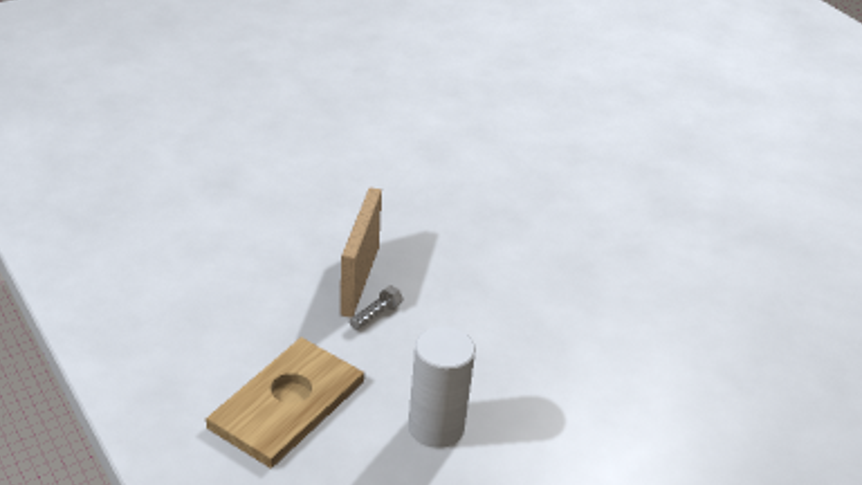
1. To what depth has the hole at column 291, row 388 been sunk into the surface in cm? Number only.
1.0
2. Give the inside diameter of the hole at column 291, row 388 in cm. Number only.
2.9
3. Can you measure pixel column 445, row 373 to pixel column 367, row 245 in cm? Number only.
17.3
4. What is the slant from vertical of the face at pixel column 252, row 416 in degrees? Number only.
90
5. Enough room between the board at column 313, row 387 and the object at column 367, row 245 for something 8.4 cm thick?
no
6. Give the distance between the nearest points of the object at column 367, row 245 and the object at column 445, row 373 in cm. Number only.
10.2
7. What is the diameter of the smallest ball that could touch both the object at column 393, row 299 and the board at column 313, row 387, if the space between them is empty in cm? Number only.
3.6
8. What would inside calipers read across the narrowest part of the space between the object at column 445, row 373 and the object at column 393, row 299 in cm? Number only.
8.5
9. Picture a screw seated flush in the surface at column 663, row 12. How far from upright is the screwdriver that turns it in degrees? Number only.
0
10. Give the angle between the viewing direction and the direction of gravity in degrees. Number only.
51
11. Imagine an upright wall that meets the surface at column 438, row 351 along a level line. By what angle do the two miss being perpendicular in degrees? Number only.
1
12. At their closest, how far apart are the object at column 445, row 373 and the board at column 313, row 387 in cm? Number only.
4.5
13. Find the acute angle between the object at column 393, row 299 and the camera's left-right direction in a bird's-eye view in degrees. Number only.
50
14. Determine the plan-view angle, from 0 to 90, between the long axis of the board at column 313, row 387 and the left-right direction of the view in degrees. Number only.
56
